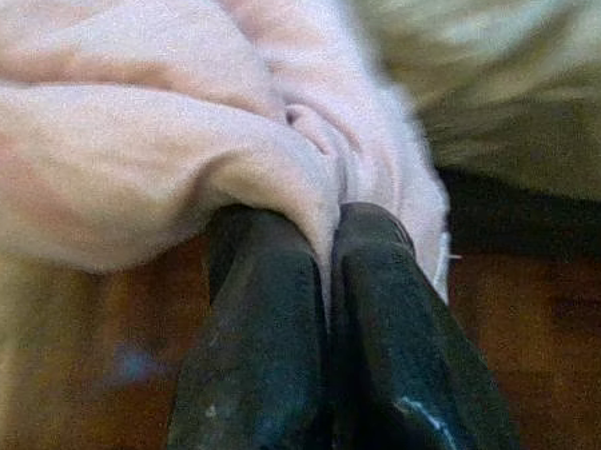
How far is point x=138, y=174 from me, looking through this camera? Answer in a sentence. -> The range from the camera to point x=138, y=174 is 8.4 cm.
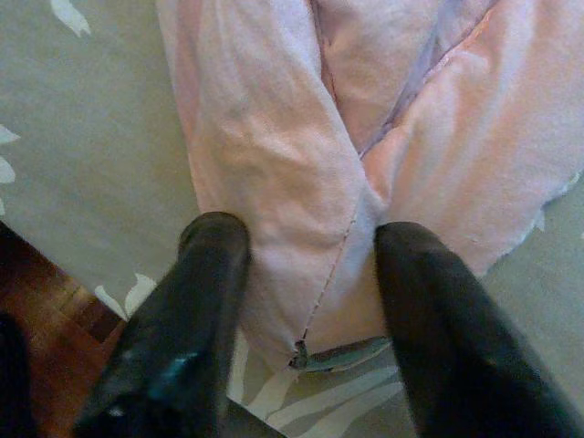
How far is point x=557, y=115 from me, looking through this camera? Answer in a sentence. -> The range from the camera to point x=557, y=115 is 9.1 cm.
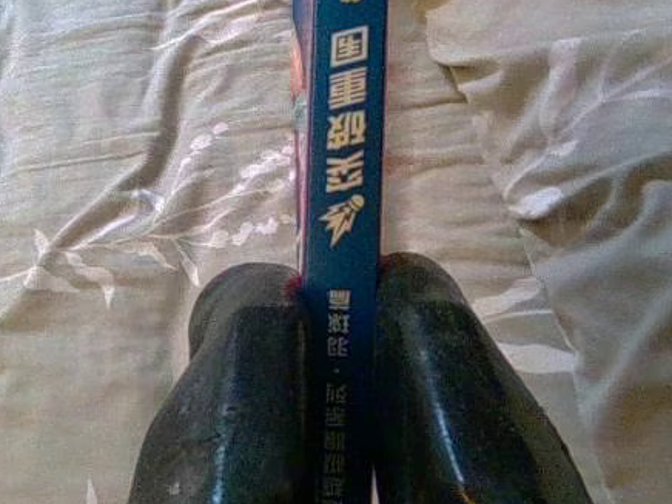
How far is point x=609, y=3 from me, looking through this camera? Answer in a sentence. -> The range from the camera to point x=609, y=3 is 34.4 cm.
